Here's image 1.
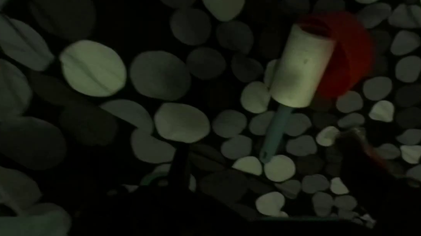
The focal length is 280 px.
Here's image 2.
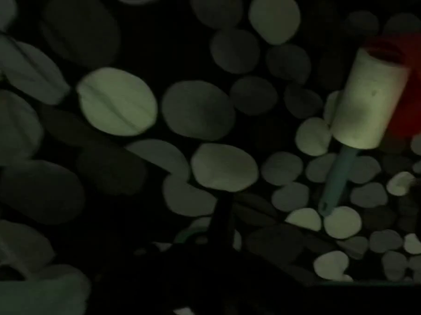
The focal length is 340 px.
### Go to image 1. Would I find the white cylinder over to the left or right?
Right.

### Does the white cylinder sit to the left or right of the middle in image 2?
Right.

